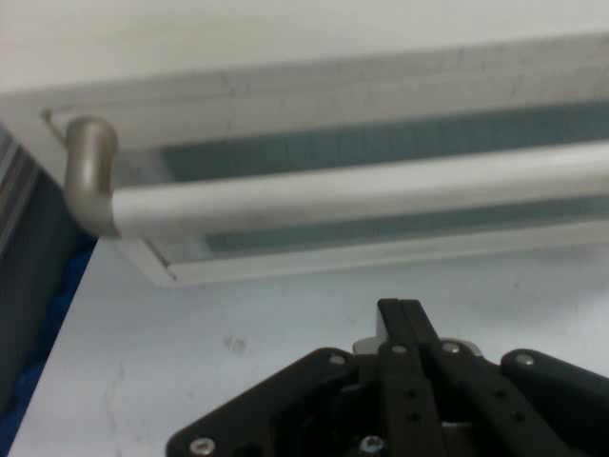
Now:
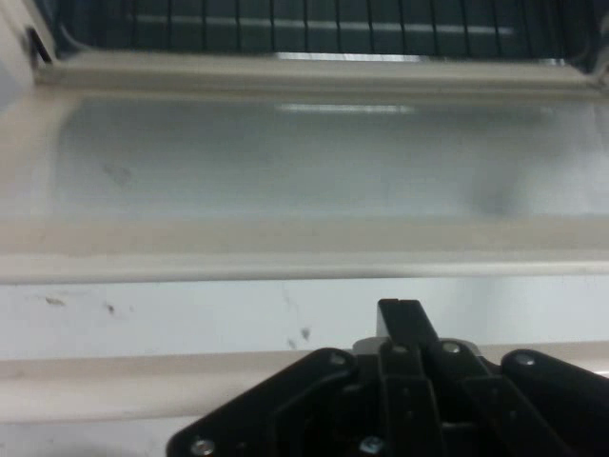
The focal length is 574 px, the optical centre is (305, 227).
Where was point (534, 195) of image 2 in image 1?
[592, 323]
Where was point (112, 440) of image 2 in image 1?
out of view
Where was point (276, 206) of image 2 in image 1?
hidden
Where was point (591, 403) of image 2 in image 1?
on the gripper
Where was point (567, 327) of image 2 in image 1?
out of view
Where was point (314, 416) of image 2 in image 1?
on the gripper
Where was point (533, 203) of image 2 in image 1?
[592, 330]
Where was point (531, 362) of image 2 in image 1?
on the gripper
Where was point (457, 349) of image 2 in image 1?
on the gripper
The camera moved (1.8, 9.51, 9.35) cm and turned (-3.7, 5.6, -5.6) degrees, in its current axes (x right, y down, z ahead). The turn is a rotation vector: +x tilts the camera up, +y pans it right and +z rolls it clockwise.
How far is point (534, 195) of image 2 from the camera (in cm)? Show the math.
Match in image 1: (592, 323)
Lens distortion: small
Corrected for the turn = (592, 323) rotated by (3.7, -5.6, 5.6) degrees = (514, 306)
Disparity in y = 306 - 195 = 111 px
Pixels from centre = 306 - 227 = 79 px
Depth = (focal length * move down - pixels from centre * move ahead) / disparity = (574 * 9.51 - 79 * 9.35) / 111 = (5458.74 - 738.65) / 111 = 4720.09 / 111 = 42.5 cm
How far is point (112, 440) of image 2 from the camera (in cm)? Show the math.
Match in image 1: out of view, so can't triangulate
Depth by eye: about 35.9 cm
